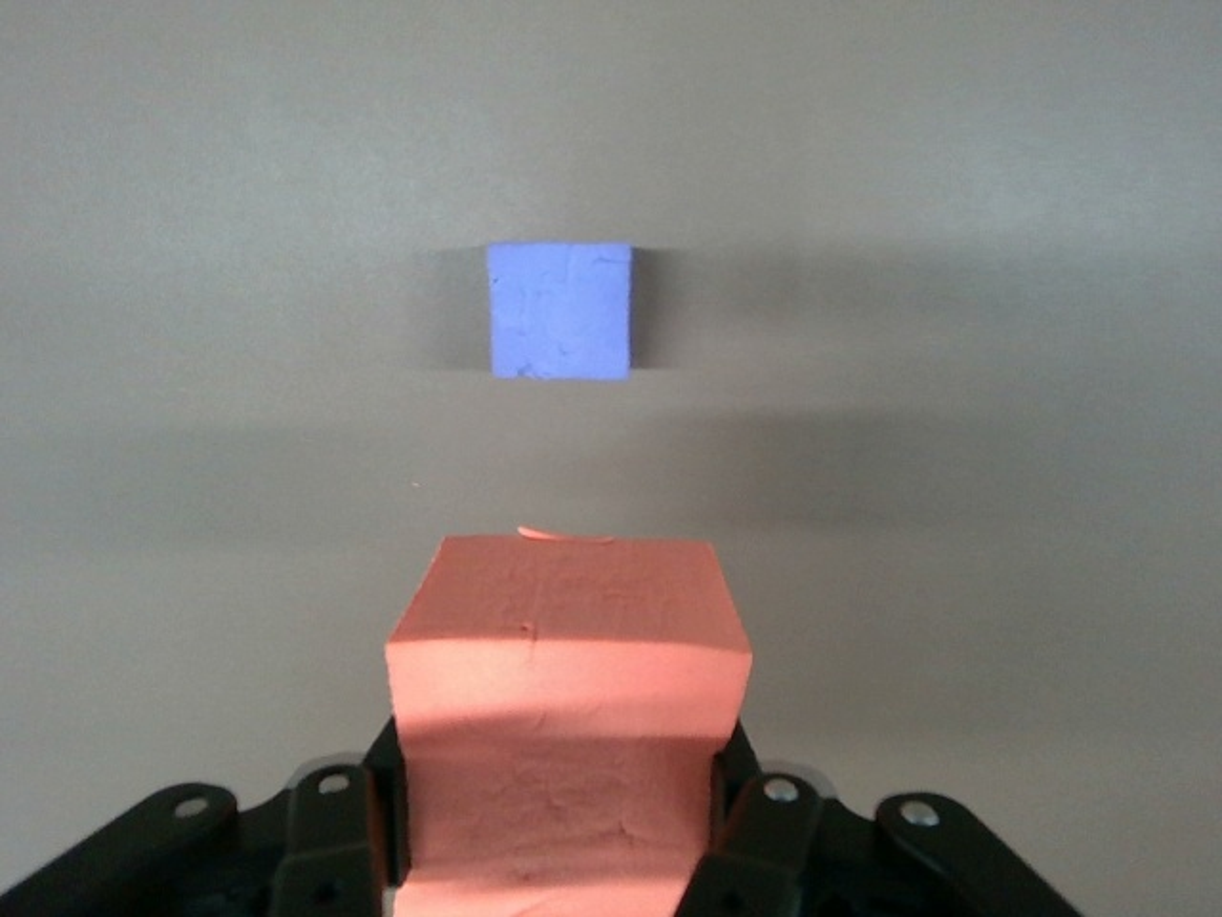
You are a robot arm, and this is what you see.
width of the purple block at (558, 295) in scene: 0.060 m
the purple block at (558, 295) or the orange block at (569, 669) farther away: The purple block
